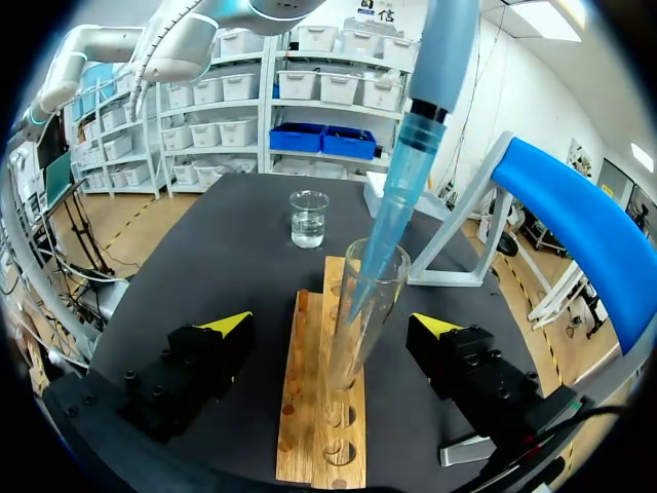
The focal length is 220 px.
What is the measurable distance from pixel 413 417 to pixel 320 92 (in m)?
1.727

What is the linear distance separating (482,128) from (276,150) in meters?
2.298

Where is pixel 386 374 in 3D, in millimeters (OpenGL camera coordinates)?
(63, -159, -215)

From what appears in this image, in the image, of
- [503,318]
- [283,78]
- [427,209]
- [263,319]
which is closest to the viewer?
[263,319]

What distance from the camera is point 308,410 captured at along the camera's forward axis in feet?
0.536

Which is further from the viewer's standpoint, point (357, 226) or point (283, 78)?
point (283, 78)

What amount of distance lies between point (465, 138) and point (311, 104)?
1.770 m

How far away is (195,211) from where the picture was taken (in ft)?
1.418

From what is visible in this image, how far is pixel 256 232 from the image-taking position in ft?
1.307

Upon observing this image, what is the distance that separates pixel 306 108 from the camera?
1.880 metres

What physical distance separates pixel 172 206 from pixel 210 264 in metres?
2.076

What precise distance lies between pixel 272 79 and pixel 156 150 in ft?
5.490

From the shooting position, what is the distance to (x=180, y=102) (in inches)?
52.72

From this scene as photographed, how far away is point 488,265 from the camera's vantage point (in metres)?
0.312

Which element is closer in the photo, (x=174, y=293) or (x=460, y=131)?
(x=174, y=293)

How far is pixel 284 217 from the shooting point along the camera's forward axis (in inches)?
17.74

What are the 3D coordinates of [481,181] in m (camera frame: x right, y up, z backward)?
(0.191, 0.075, -0.223)

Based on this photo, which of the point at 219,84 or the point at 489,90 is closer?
the point at 219,84

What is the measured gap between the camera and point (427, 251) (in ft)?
1.005

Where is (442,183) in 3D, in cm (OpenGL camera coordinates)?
(130.9, 67.6, -228.8)

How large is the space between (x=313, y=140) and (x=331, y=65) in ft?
2.816

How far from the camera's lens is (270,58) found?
116.3cm

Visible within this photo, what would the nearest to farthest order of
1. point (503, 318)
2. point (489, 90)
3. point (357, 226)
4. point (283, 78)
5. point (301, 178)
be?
point (503, 318) → point (357, 226) → point (301, 178) → point (283, 78) → point (489, 90)
